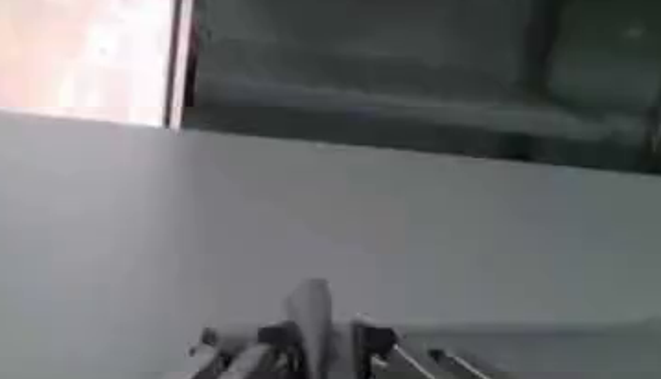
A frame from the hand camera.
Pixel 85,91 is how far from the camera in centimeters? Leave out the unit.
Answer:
159.3
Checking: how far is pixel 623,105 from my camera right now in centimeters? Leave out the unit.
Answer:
135.4
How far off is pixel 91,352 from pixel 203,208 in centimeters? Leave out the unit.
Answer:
17.2
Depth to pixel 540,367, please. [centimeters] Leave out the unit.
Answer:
31.6
